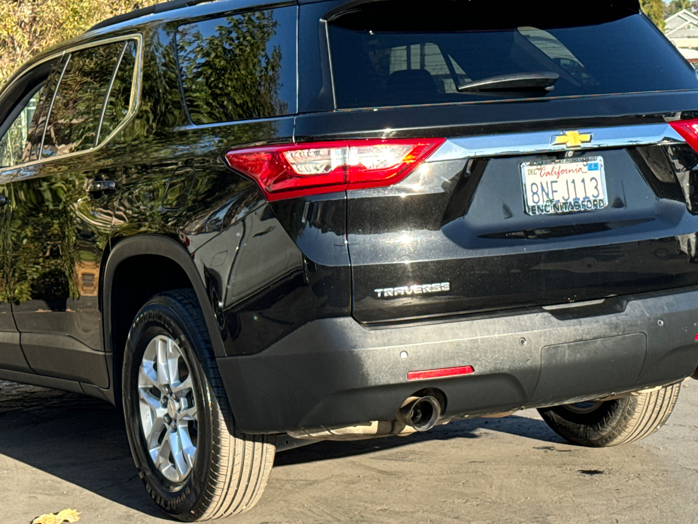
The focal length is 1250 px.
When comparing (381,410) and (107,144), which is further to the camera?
(107,144)

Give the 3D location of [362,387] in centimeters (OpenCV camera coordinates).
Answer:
(4, 39, 392)

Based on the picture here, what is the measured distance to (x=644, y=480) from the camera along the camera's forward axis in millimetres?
5137

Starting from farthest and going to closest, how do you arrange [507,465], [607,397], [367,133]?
[507,465] > [607,397] > [367,133]

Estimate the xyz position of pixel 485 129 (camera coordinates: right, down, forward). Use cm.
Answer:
(44, -43, 405)

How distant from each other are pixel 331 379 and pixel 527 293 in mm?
701

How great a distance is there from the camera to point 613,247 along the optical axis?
4.22m

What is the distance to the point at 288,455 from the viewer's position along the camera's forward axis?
5.85 meters

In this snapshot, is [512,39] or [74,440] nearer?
[512,39]

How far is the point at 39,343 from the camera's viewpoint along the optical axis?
5506 millimetres

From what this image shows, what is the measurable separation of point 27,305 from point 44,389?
8.37 ft

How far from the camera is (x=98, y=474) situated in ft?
18.2

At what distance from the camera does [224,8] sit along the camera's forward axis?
4615mm

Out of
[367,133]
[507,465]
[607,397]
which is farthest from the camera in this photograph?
[507,465]

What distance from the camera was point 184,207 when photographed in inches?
171

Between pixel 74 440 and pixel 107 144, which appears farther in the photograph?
pixel 74 440

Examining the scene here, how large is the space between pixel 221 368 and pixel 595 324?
4.12 feet

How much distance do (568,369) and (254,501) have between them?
130 cm

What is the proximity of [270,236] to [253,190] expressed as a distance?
0.55 feet

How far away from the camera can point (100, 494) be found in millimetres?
5220

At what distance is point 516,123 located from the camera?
4093 mm

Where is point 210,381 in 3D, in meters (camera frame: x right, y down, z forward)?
(-0.48, 0.41, 4.34)

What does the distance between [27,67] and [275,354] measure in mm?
2660
